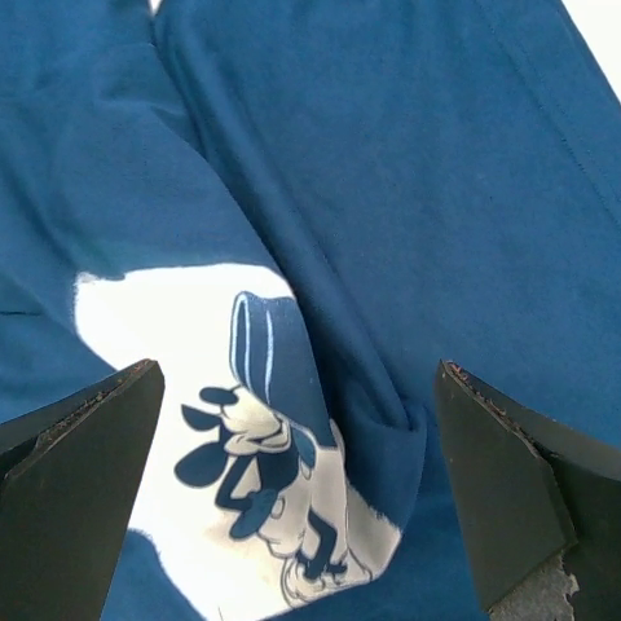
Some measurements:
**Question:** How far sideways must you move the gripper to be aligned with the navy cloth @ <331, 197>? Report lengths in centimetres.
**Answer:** right: 1.2

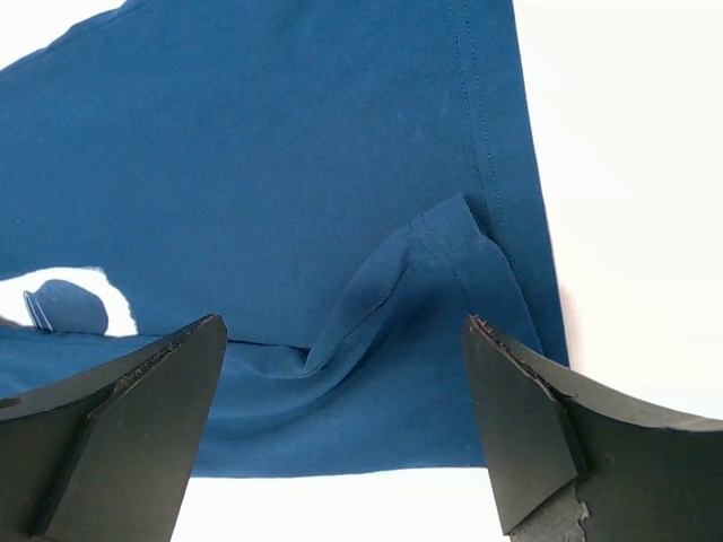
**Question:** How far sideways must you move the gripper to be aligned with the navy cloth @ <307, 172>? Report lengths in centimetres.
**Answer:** left: 2.2

